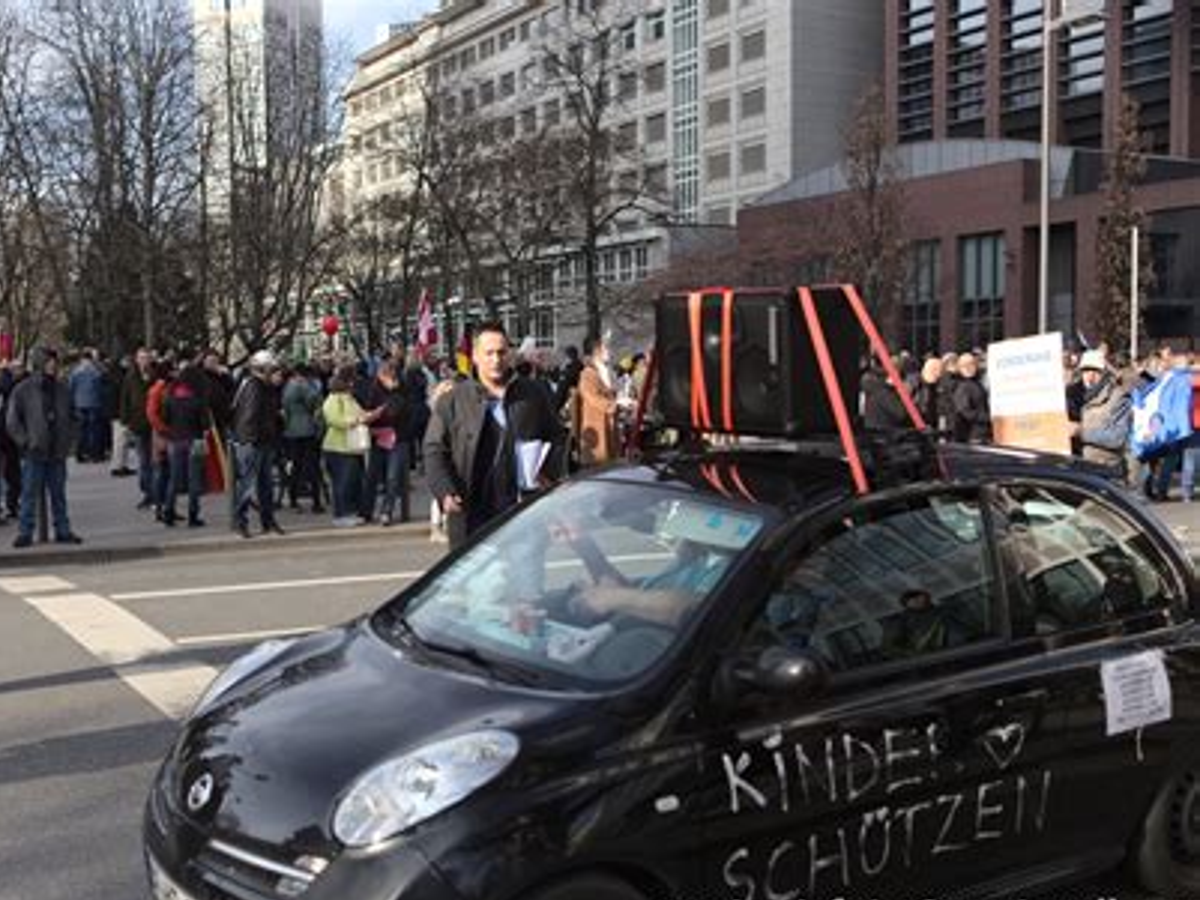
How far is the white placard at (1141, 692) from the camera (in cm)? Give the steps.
Endpoints: (1126, 655), (1143, 728)
Physical size ~ 23.1 cm
Apparent size = sqrt((1143 - 1126)**2 + (728 - 655)**2) = 75 px
Focal length ~ 1370 px
Depth = focal length * physical size / apparent size = 1370 * 23.1 / 75 = 422.0 cm
